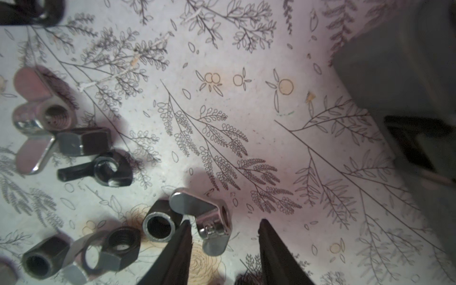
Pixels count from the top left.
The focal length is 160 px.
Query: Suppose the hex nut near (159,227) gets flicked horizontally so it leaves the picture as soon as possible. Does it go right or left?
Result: left
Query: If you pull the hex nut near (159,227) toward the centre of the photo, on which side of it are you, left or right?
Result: right
